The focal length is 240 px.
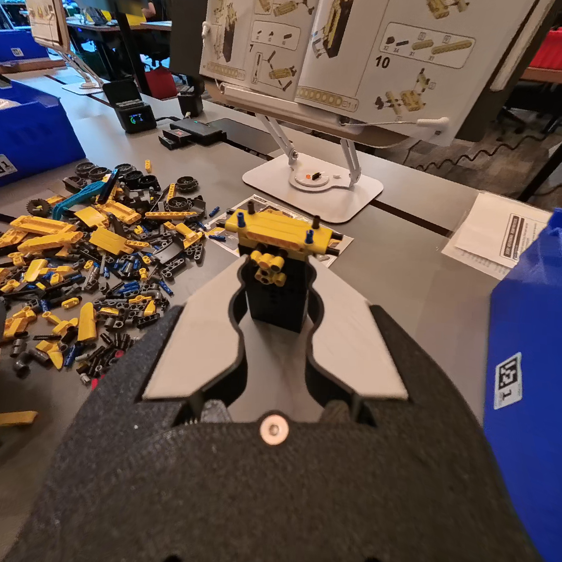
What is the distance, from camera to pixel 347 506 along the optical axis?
42mm

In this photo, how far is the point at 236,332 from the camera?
82 mm

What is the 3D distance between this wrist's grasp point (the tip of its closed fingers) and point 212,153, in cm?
47.9

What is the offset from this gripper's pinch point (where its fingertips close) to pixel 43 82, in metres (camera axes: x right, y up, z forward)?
(-1.131, 0.931, 0.971)

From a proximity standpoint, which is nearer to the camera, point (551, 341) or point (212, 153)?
point (551, 341)

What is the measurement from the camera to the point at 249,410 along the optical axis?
0.197m

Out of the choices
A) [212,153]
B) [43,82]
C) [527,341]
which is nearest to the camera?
[527,341]

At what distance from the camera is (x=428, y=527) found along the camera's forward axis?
4.0cm

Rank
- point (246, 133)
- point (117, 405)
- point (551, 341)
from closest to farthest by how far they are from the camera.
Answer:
point (117, 405) → point (551, 341) → point (246, 133)

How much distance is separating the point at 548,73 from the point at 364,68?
4.431 feet

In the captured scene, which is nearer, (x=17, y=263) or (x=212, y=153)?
(x=17, y=263)

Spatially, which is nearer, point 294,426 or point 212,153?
point 294,426

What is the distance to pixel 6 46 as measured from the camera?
4.179 ft

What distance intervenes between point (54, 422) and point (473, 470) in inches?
10.81

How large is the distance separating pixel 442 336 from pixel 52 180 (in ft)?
2.193

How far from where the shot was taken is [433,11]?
18.8cm

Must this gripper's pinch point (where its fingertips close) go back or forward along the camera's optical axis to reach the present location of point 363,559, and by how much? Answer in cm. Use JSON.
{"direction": "back", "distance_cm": 11.6}

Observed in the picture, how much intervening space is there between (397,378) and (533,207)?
52.1cm

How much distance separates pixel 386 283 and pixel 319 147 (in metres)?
0.406

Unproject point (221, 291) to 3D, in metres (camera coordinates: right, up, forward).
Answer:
(-0.026, -0.005, 0.102)

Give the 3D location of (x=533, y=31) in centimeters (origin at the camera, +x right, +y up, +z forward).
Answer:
(18.2, 17.9, 16.9)

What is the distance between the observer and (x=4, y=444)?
0.595 feet

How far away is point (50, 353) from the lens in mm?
220

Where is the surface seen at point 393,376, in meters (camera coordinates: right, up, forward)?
(0.032, -0.028, 0.068)

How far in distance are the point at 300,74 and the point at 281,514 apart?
0.351m

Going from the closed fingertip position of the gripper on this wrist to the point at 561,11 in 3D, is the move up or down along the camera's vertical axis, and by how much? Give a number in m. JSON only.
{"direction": "up", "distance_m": 0.170}

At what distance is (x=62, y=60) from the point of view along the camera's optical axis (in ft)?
4.513
